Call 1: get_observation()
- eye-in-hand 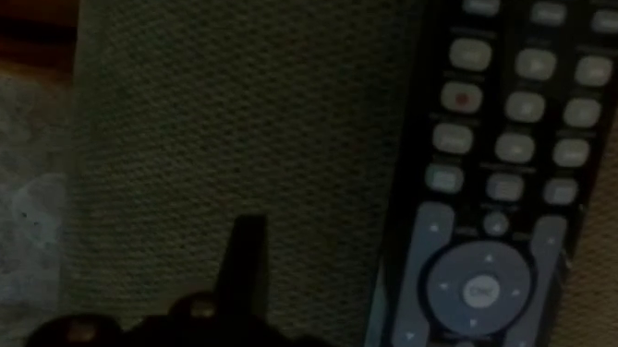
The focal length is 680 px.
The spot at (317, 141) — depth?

18.4 centimeters

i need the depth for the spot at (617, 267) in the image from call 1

20.3 centimeters

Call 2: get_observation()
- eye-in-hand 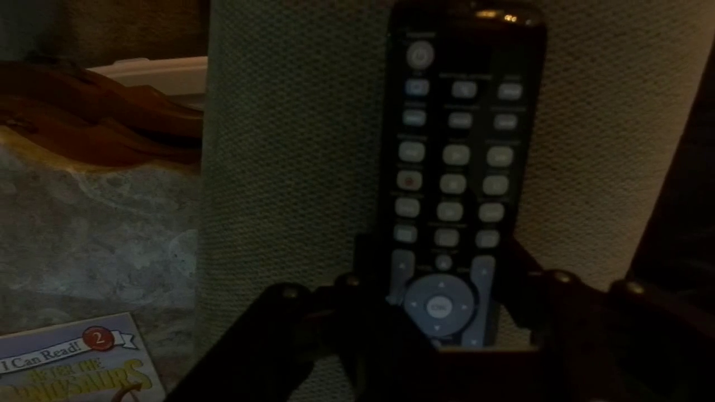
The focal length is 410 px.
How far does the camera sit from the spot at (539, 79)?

12.7 centimeters

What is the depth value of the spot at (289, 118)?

17.1 centimeters

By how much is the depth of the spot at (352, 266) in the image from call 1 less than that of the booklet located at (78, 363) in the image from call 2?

17.1 centimeters

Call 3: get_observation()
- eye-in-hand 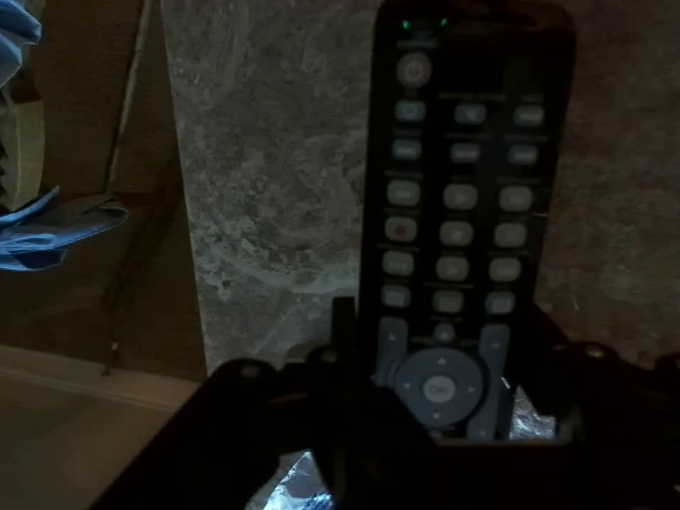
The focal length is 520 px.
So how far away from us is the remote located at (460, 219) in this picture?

13.5 centimeters

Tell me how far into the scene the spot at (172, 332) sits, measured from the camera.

105.3 centimeters

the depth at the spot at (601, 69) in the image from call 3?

21.5 centimeters

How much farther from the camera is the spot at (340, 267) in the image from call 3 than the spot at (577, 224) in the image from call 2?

9.9 centimeters

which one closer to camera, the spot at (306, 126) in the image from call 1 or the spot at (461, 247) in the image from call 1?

the spot at (461, 247) in the image from call 1

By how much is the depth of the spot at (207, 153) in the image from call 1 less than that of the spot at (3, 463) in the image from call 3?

72.4 centimeters

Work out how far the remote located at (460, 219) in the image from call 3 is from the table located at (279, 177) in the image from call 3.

15.5 centimeters

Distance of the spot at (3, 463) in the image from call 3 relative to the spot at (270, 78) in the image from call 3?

98.3 centimeters

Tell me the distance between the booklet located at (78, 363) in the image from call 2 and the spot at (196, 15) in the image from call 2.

67.8 centimeters

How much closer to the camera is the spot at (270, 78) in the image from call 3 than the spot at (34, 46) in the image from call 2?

54.8 centimeters

